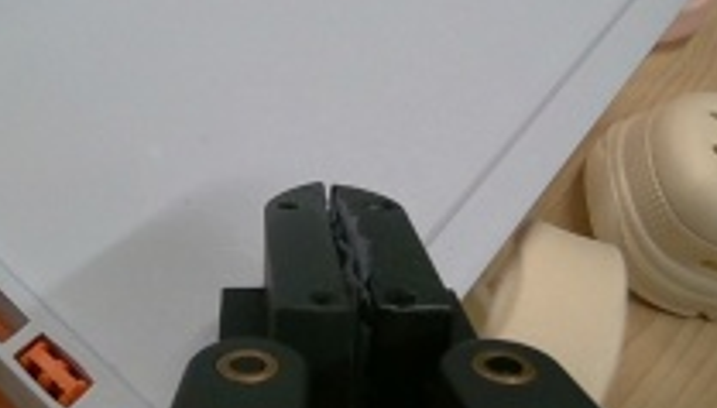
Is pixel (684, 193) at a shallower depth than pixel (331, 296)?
No

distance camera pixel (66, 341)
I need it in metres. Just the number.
0.09

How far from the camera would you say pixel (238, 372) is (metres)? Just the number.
0.07

